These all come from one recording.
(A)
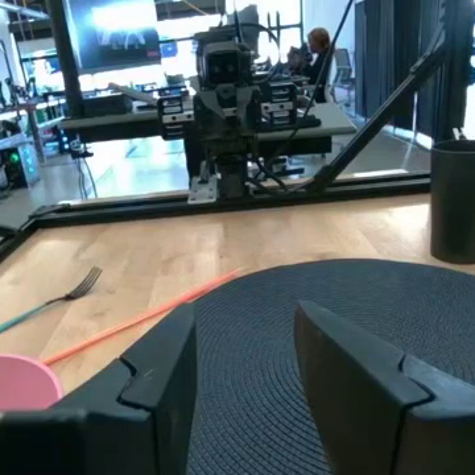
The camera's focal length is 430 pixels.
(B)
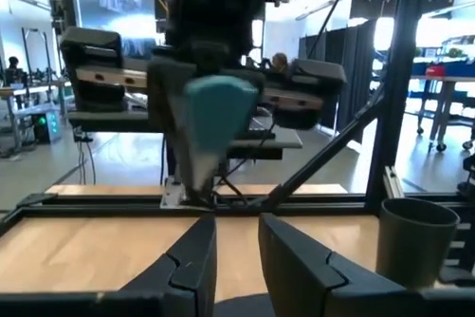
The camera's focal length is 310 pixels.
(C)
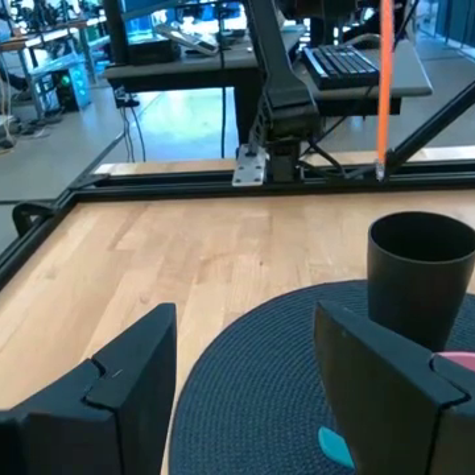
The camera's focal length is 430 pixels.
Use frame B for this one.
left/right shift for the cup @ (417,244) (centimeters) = right: 22.3
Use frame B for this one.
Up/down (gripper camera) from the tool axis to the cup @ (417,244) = down
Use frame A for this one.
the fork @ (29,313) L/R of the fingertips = left
